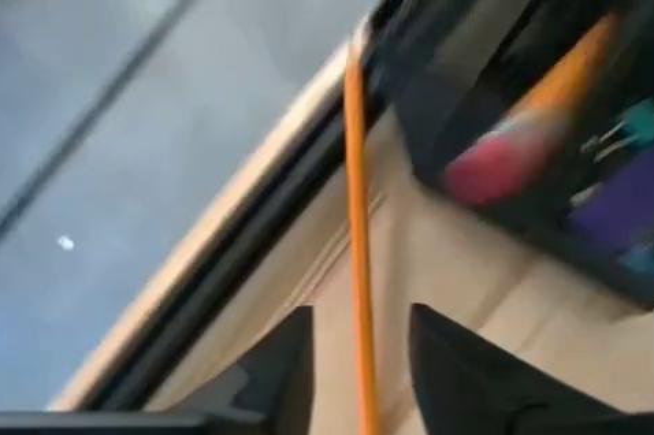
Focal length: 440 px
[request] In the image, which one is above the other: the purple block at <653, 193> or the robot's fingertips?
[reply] the purple block at <653, 193>
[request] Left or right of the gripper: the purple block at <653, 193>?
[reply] right
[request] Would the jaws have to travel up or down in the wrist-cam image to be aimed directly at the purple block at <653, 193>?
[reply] up
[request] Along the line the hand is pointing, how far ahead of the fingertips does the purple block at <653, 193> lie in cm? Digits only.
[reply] 6.0
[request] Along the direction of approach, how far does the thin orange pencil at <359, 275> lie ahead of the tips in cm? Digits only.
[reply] 7.2
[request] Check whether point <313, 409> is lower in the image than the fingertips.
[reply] yes
